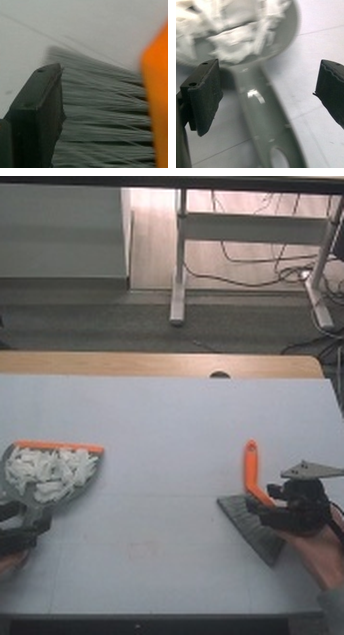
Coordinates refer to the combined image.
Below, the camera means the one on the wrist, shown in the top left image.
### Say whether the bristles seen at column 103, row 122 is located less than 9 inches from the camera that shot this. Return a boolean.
True

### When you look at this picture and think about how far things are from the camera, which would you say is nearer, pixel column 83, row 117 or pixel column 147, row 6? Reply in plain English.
The closer one is pixel column 83, row 117.

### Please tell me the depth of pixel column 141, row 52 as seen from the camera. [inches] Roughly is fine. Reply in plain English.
It's 6 inches away.

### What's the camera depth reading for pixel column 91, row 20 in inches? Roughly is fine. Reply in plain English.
Roughly 7 inches from the viewpoint.

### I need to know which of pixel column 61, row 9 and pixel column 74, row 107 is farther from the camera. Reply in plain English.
My answer is pixel column 61, row 9.

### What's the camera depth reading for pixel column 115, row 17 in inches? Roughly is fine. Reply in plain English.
About 7 inches from the camera.

